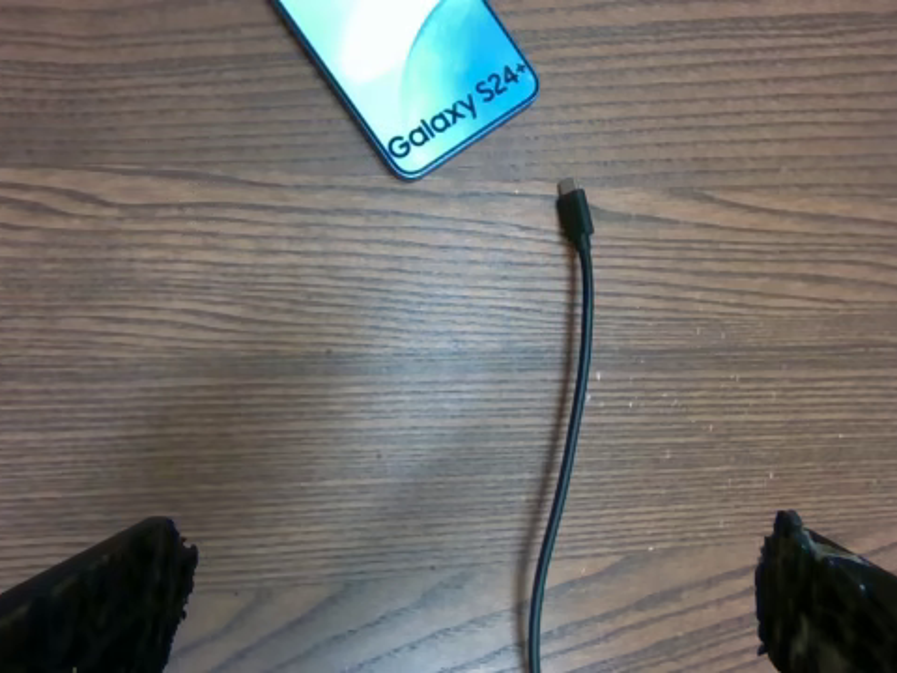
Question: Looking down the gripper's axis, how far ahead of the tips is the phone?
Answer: about 8 inches

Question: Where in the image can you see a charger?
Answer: (x=578, y=402)

